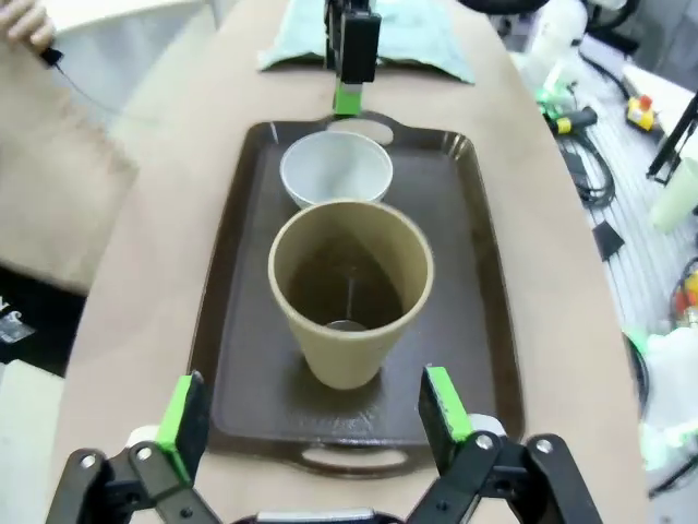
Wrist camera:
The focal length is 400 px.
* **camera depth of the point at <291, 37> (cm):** 62
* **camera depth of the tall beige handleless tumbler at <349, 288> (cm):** 31
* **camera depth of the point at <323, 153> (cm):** 43
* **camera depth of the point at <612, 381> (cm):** 33
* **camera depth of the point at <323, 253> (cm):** 26
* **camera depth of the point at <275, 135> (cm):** 48
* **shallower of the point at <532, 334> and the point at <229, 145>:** point at <532, 334>
